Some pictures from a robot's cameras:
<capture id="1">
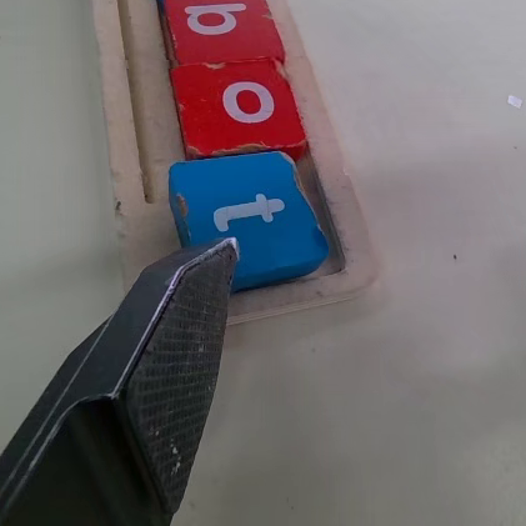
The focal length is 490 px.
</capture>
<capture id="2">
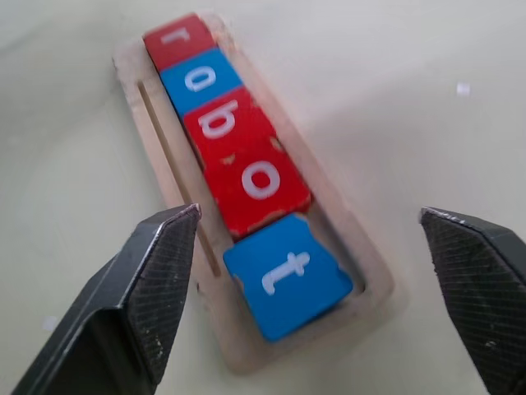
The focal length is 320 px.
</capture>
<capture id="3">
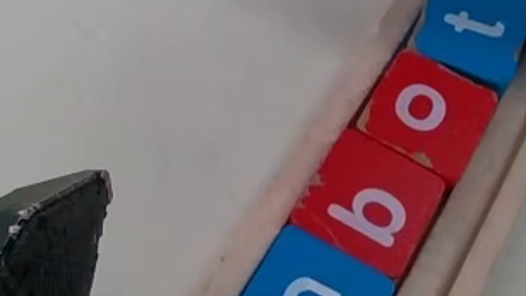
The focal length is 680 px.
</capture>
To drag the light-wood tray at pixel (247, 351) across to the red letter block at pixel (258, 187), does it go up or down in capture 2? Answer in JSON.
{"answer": "up"}
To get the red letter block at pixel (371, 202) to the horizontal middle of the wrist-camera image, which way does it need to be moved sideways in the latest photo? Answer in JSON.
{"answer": "left"}
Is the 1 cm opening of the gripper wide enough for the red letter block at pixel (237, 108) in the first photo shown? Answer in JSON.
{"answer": false}
